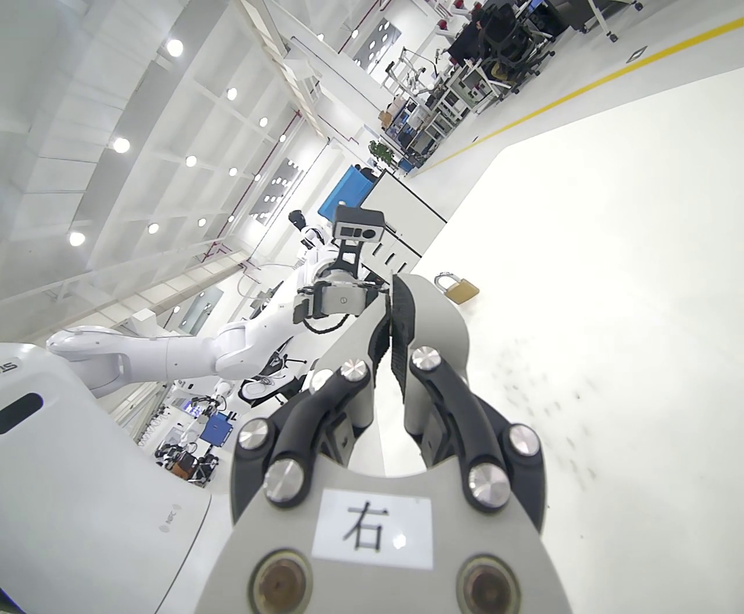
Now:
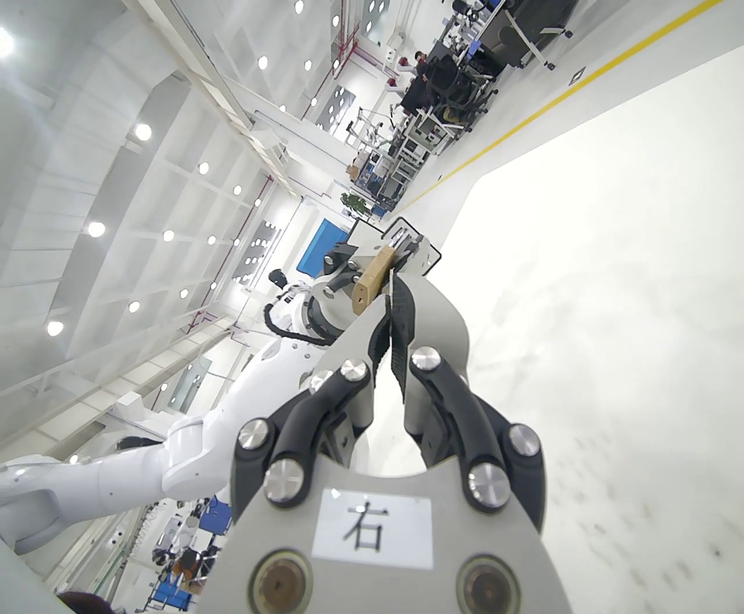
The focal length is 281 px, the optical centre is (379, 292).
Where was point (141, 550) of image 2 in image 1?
[147, 446]
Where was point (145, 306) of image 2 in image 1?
[164, 229]
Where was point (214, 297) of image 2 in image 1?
[231, 231]
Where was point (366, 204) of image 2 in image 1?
[394, 157]
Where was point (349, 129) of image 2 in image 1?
[388, 70]
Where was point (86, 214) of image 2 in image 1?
[113, 129]
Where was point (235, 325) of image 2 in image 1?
[249, 261]
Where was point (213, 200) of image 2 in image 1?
[238, 129]
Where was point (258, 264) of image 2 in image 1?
[277, 204]
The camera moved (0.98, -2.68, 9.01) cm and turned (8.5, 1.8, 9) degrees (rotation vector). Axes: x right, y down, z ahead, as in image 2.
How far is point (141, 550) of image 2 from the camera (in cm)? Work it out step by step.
Same point in image 1: (147, 446)
Lens distortion: too large to triangulate
Estimated depth ≈ 326.7 cm
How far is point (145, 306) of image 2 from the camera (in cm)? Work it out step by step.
Same point in image 1: (164, 229)
Lens distortion: too large to triangulate
Estimated depth ≈ 439.9 cm
